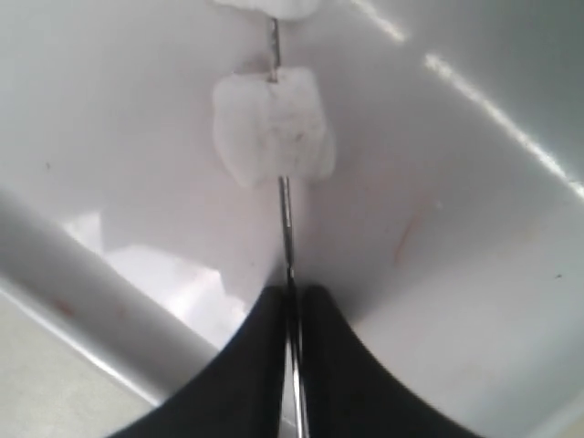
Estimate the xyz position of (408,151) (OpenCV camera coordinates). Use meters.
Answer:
(0.028, -0.011, 0.108)

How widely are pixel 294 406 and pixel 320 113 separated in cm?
7.9

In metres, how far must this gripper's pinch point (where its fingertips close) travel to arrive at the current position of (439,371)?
0.043

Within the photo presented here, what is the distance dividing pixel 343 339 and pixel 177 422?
1.50 inches

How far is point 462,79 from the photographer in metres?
0.104

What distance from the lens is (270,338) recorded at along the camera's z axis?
88 millimetres

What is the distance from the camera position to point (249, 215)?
0.359 feet

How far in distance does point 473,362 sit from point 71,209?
0.112 m

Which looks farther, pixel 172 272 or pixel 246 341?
pixel 172 272

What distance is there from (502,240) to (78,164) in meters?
0.105

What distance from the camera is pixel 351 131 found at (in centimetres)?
10.6

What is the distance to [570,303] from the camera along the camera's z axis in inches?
4.78

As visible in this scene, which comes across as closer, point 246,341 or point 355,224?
point 246,341

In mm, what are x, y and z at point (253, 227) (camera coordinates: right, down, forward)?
(-9, 7, 110)

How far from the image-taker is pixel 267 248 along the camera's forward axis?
0.112 meters

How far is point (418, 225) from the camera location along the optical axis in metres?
0.113

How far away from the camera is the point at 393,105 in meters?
0.105

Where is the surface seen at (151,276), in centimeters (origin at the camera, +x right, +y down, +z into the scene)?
(-3.4, 1.9, 11.2)

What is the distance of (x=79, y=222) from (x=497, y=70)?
0.340 feet

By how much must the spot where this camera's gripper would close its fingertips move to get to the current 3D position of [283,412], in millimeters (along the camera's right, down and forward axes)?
(-4, 27, 5)

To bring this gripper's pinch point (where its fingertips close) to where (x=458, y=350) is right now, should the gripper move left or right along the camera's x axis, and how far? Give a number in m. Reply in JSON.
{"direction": "right", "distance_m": 0.044}

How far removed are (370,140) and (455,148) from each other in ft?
0.068

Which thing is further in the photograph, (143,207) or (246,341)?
(143,207)

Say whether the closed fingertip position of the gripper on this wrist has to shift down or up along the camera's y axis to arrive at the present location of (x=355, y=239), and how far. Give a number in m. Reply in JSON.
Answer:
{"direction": "up", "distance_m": 0.022}

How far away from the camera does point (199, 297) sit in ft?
0.375
